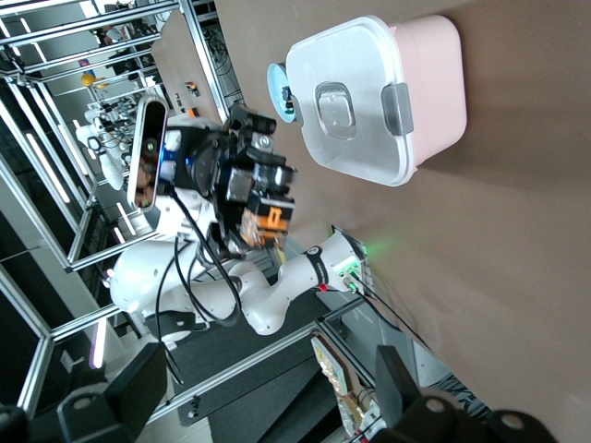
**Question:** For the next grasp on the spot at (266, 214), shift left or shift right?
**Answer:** Left

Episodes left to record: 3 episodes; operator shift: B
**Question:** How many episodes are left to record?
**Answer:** 3 episodes

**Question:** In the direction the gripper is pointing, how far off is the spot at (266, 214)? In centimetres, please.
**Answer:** 17.1cm

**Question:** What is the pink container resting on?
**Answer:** A brown tabletop

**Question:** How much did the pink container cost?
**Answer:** The photo can't show what it cost.

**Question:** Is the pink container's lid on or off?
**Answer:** The lid is on.

